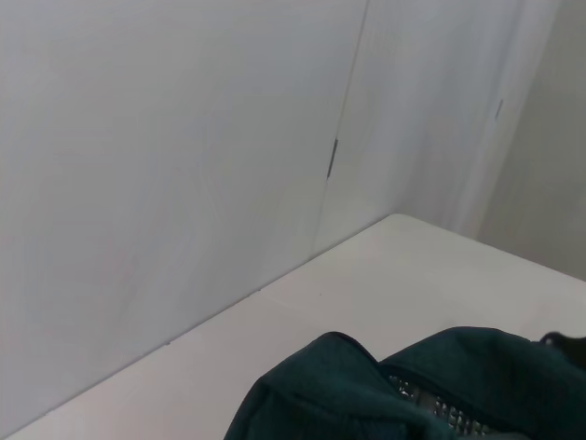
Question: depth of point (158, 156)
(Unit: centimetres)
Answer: About 36.3 centimetres from the camera.

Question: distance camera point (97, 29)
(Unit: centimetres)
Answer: Approximately 28.9 centimetres.

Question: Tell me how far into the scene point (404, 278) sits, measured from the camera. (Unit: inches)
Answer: Point (404, 278) sits about 26.4 inches away.

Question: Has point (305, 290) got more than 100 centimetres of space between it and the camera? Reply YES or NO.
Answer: NO

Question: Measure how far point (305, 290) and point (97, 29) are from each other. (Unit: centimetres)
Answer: My estimate is 36.2 centimetres.

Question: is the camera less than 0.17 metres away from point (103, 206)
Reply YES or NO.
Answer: NO

